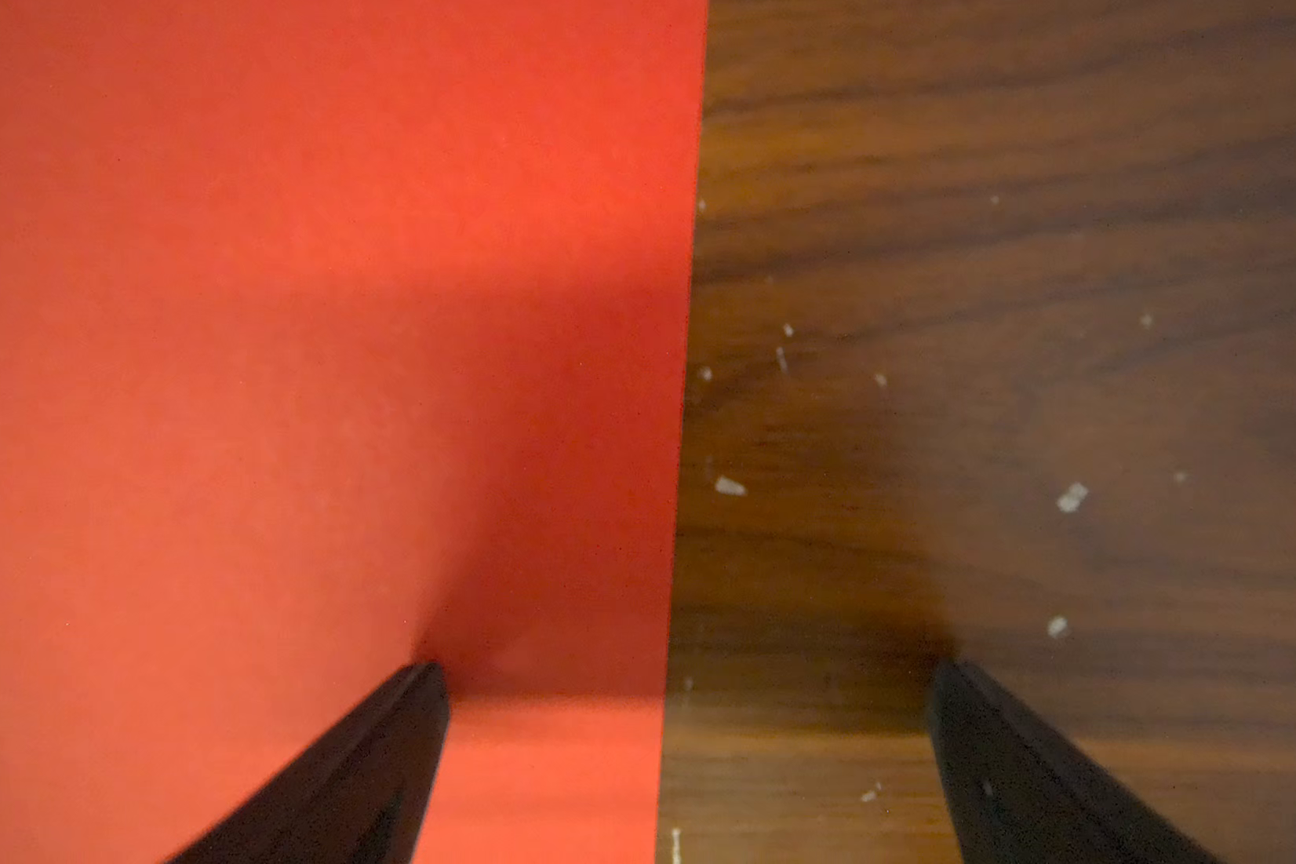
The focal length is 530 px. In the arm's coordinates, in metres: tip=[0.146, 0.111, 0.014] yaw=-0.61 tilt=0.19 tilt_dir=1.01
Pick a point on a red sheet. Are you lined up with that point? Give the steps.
Red sheet: pixel (254, 332)
Spot straight below the gripper: (667, 682)
Error right in the image ≈ -0.062 m
Error up in the image ≈ 0.062 m
Image right, in the arm's axes = (cos(yaw), sin(yaw)) = (cos(-0.61), sin(-0.61)) = (0.820, -0.573)
Image up, in the arm's axes = (-sin(yaw), cos(yaw)) = (0.573, 0.820)
Move = error right × image right + error up × image up = -0.062 × (0.820, -0.573) + 0.062 × (0.573, 0.820) = (-0.015, 0.086) m
New position = tip + move = (0.146, 0.111) + (-0.015, 0.086) = (0.131, 0.197) m
Length of the move = √((-0.015)² + 0.086²) = 0.087 m
Lined up (within 0.02 m)? 0.087 ≥ 0.02, so no
